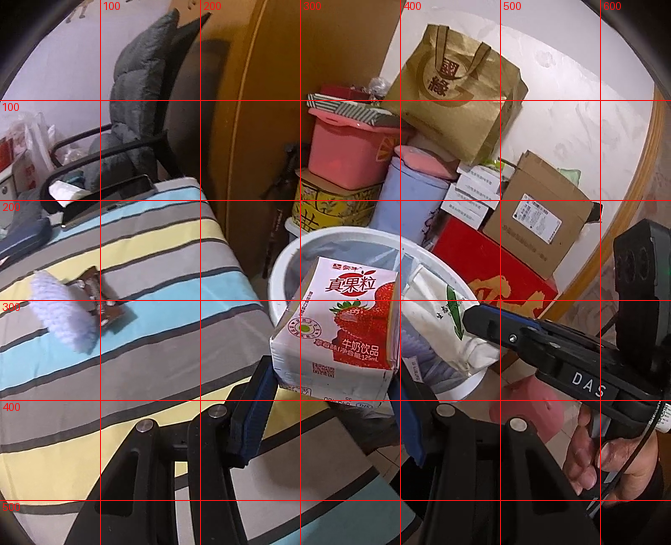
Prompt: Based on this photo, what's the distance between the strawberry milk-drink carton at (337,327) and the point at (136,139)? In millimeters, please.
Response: 538

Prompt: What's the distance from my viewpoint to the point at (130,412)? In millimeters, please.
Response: 115

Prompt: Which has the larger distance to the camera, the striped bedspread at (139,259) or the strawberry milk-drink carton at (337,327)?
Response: striped bedspread

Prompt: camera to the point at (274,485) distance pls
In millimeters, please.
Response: 116

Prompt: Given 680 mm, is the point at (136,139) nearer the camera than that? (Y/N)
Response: Y

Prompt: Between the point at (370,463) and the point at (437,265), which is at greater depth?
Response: point at (437,265)

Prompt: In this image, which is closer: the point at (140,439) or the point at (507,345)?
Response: point at (140,439)

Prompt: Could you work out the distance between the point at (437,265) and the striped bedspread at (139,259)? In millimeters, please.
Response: 355

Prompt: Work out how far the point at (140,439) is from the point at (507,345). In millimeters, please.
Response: 181

